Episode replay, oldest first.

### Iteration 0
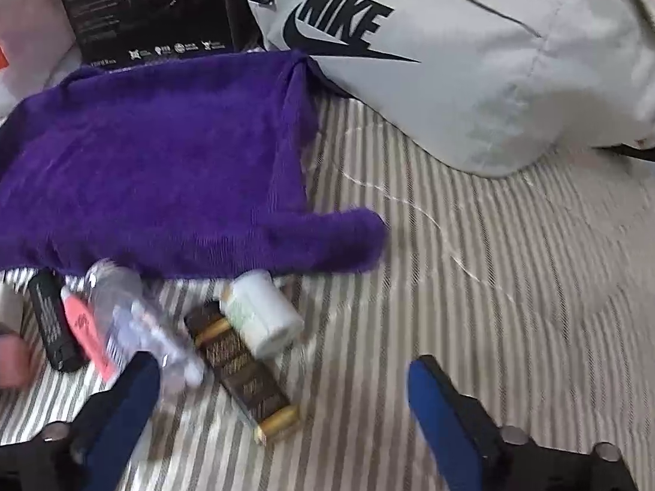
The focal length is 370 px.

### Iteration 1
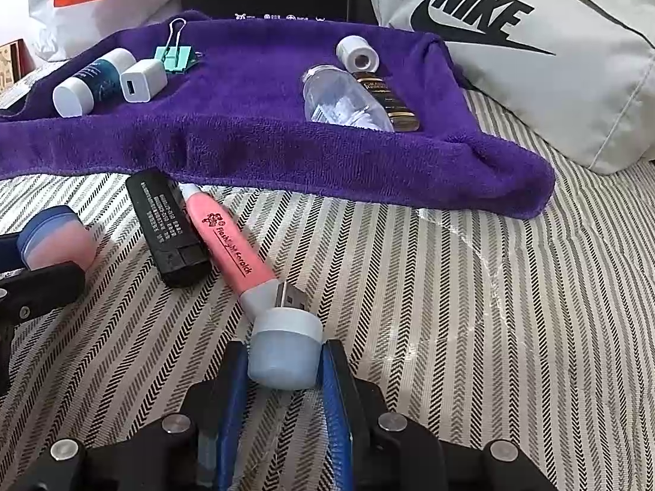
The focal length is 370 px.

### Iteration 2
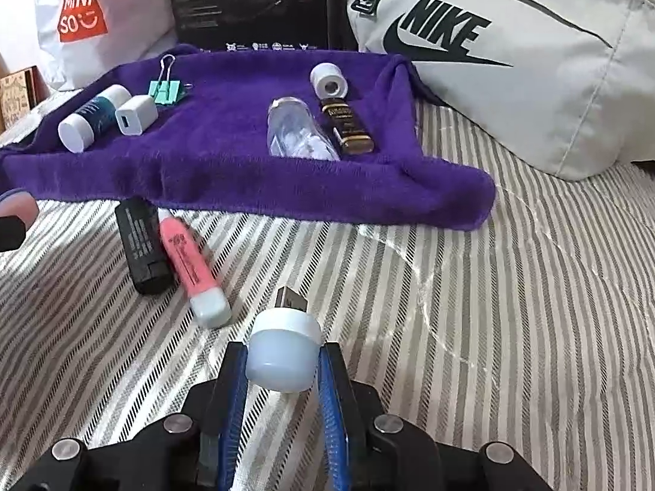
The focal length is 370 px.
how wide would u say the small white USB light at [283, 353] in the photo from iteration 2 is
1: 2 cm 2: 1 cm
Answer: 1
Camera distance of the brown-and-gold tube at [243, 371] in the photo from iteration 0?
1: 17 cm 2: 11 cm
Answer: 1
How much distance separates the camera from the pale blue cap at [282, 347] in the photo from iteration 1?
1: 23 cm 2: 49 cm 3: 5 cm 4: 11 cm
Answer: 4
